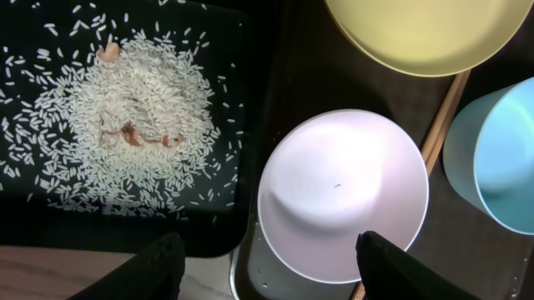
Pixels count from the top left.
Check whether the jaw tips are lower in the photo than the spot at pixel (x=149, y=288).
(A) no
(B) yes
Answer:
A
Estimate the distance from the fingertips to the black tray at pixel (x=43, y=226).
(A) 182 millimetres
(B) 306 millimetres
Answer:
A
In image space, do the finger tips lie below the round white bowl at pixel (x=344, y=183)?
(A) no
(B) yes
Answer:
B
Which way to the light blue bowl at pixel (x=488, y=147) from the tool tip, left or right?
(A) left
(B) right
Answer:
B
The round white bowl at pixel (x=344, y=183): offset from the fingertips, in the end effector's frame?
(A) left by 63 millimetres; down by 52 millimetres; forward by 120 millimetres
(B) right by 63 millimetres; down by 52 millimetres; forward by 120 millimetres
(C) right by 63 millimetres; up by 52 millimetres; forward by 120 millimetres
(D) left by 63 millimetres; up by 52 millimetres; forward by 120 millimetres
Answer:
B
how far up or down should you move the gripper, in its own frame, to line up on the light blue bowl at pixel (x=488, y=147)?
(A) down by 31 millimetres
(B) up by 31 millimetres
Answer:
A
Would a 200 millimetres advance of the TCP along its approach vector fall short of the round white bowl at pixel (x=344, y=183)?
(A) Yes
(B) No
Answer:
B
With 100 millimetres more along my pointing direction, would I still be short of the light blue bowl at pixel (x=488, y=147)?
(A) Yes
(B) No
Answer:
A
